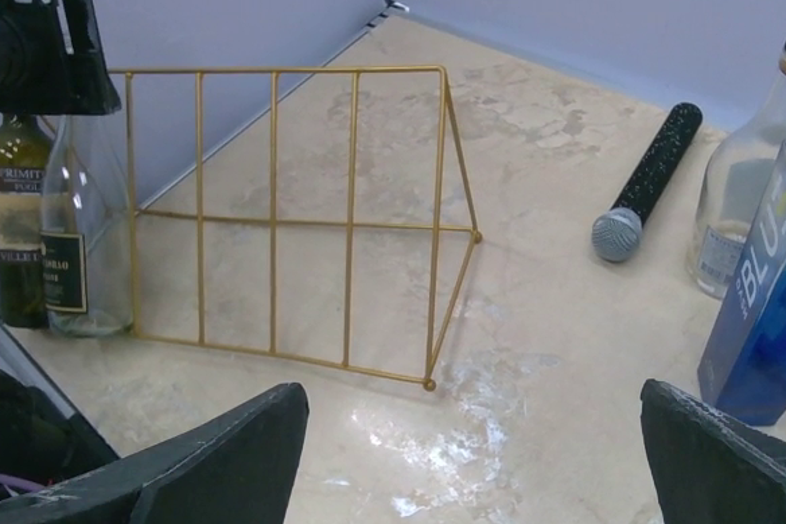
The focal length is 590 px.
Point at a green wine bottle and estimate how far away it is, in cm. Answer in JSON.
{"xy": [18, 144], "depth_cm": 59.3}
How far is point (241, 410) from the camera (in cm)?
12.1
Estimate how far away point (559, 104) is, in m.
0.758
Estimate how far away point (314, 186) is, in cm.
74.4
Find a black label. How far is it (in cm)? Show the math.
Location: (62, 245)
Edges: (62, 234), (66, 312)
Size in the image = √((66 − 62)² + (312 − 234)²) = 78 px
Actual size ≈ 7.8 cm
Distance from the camera = focal length × actual size ÷ size in the image = 590 × 7.8 ÷ 78 = 59.0 cm
